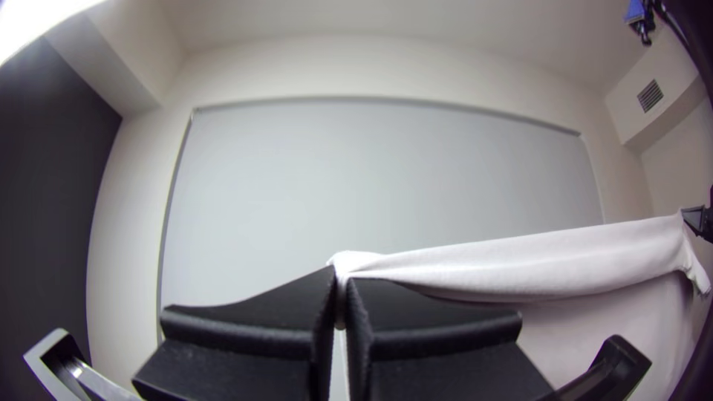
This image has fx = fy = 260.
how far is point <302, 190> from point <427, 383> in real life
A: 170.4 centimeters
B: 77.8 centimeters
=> B
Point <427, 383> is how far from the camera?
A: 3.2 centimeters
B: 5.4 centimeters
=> A
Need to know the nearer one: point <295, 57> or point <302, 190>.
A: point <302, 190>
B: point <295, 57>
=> A
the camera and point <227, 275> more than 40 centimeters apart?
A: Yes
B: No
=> A
